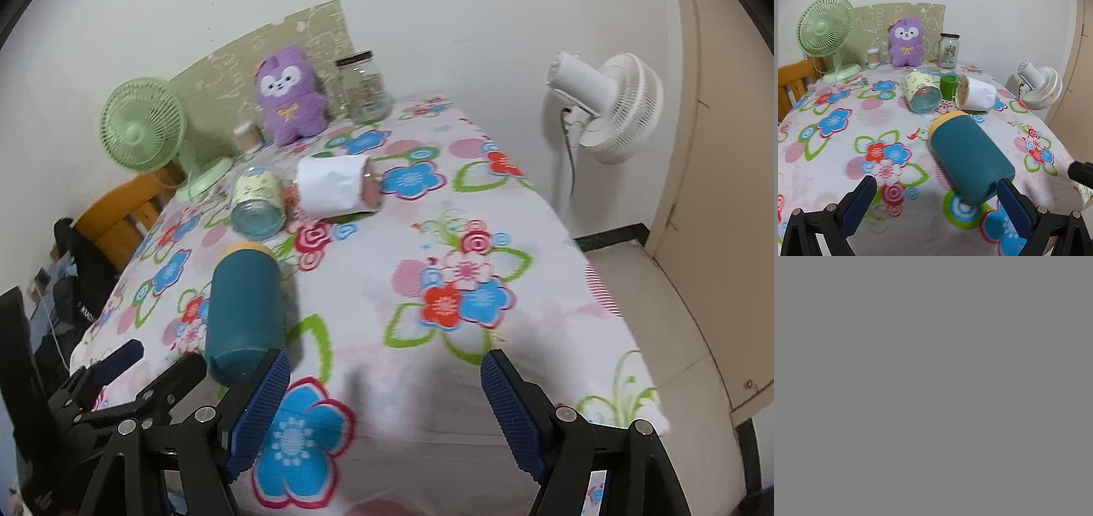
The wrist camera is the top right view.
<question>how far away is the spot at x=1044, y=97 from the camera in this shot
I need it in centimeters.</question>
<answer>56.7 centimeters</answer>
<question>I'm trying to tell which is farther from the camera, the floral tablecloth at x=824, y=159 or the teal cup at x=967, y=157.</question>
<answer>the floral tablecloth</answer>
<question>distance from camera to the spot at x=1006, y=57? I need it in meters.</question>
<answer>0.690 meters</answer>
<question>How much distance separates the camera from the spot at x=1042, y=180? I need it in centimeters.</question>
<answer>17.2 centimeters</answer>
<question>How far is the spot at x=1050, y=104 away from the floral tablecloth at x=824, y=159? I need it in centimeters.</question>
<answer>88.3 centimeters</answer>
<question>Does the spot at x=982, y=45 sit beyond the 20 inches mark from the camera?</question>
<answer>yes</answer>
